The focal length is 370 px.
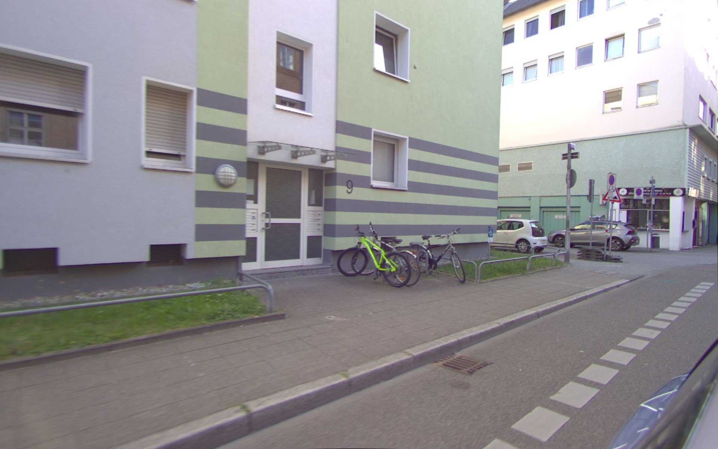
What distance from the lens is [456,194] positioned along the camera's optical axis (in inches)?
441

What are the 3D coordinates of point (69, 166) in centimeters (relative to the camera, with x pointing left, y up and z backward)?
(399, 72, -520)

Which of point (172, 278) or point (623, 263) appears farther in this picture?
point (623, 263)

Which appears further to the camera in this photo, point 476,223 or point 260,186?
point 476,223

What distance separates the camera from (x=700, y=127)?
65.4ft

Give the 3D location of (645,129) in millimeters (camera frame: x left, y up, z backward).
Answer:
(-16197, 4837, -20654)

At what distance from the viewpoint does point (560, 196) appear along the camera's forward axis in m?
24.1

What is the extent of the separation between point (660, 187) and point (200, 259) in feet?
77.9

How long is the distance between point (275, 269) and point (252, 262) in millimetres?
498

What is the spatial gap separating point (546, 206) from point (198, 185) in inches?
957

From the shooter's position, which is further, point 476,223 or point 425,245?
point 476,223

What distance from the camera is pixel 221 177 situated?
6533mm

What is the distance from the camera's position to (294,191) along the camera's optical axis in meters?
8.09

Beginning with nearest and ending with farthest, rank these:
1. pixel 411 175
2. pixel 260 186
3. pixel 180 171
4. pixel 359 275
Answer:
1. pixel 180 171
2. pixel 260 186
3. pixel 359 275
4. pixel 411 175

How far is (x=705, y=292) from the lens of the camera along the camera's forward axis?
7.88m

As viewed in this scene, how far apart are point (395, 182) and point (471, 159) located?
126 inches

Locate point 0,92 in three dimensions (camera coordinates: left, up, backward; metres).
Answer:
(4.71, 1.63, -4.94)

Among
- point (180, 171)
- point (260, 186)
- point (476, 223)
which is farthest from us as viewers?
point (476, 223)

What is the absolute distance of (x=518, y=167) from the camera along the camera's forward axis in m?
26.2

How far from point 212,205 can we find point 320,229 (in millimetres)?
2687

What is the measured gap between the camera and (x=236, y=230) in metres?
6.78

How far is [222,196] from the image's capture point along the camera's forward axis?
6.61 metres

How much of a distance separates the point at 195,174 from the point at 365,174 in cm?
387
